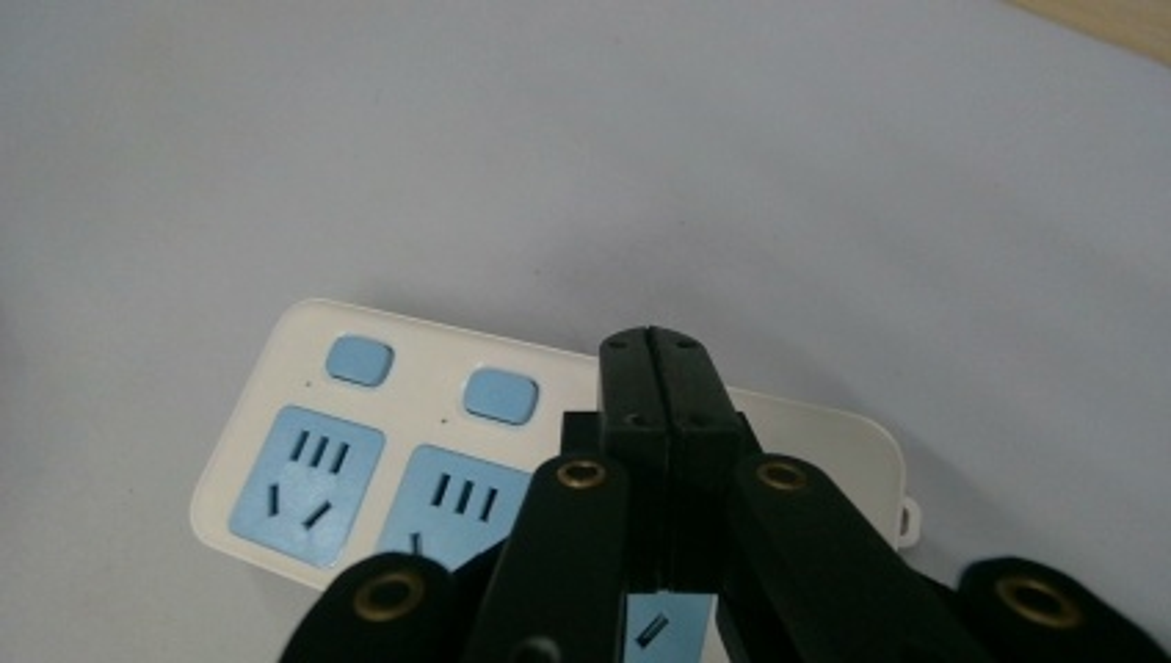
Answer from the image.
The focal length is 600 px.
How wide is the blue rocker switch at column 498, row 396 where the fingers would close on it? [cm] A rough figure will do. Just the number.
1
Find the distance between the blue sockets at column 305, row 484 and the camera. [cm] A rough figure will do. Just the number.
15
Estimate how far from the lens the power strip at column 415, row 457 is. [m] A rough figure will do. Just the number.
0.15
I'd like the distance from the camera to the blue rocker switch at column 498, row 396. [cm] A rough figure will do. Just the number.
15
